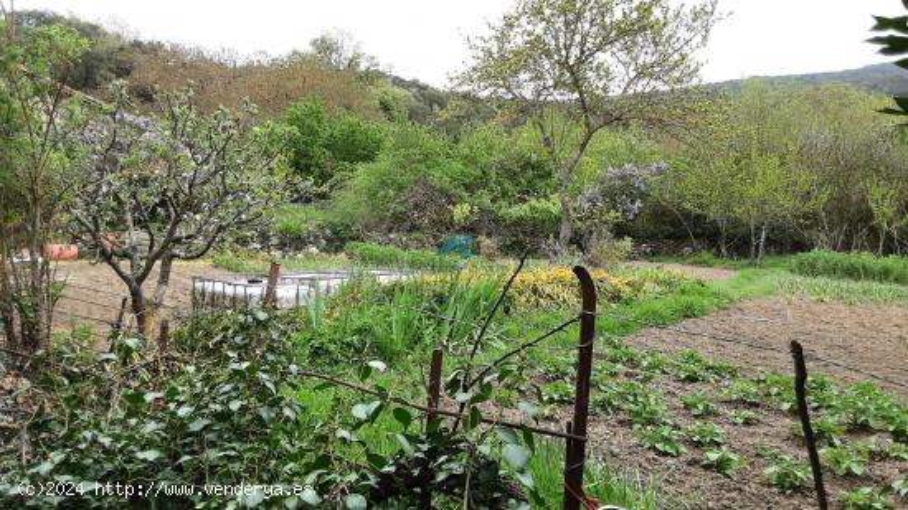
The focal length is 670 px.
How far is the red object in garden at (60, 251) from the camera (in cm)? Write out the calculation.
Opposite edges: (45, 252), (79, 252)
Physical size ≈ 23.5 cm
Size in the image = 79 − 45 = 34 px
Distance from the camera = focal length × physical size / size in the image = 670 × 23.5 / 34 = 463.1 cm
